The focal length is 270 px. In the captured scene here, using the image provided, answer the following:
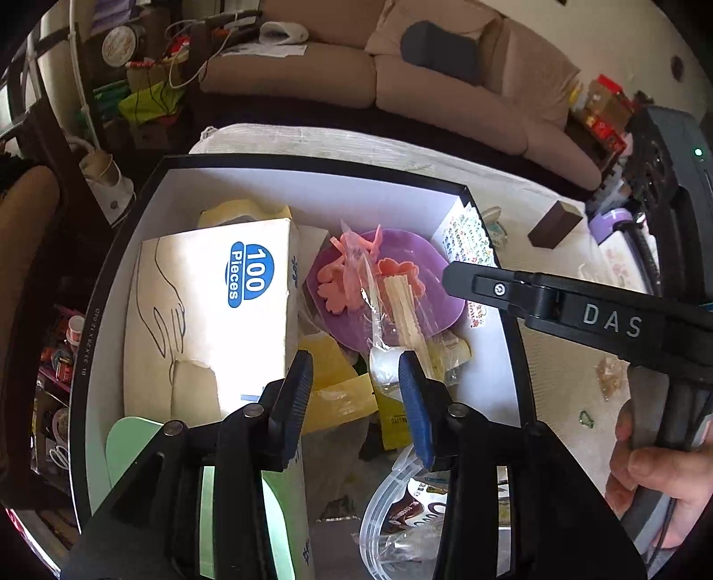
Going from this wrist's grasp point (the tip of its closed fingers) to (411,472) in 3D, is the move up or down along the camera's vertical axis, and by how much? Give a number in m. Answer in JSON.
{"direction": "down", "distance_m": 0.058}

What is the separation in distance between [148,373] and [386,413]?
0.182m

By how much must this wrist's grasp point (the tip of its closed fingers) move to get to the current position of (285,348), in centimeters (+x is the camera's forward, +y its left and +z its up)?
(1.2, 3.7, 0.2)

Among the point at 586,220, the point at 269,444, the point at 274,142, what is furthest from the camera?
the point at 586,220

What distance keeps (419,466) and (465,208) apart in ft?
0.700

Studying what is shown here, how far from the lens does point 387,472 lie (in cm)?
20.3

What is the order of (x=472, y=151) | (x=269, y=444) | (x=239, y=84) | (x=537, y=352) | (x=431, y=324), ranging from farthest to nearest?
(x=472, y=151) > (x=239, y=84) > (x=537, y=352) > (x=431, y=324) > (x=269, y=444)

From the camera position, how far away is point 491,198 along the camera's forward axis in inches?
17.08

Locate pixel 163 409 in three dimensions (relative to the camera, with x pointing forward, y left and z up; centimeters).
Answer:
(13.7, 12.6, -8.0)

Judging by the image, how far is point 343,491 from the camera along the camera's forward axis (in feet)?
0.617

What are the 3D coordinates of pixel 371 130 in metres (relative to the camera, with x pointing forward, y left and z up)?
(0.854, -0.063, 0.551)

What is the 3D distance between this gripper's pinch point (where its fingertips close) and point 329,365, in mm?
48

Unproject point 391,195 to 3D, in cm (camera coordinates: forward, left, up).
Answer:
(24.0, -3.4, 8.4)

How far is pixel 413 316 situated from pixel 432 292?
0.134 feet

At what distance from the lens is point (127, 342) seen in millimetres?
144

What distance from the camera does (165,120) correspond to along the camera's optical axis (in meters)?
0.764

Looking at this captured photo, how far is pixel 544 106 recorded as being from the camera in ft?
3.321

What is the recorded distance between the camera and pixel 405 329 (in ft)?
0.657

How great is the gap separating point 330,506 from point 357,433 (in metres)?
0.073

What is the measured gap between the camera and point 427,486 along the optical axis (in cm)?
10.3

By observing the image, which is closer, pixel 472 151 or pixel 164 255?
pixel 164 255

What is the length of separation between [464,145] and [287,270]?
1.008 m

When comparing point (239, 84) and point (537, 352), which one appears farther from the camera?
point (239, 84)

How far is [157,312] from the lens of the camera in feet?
0.500

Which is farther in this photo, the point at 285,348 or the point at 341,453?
the point at 341,453

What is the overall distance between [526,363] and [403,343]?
91mm

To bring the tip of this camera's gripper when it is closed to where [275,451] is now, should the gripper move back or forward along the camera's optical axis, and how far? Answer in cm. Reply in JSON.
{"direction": "back", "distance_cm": 6.5}
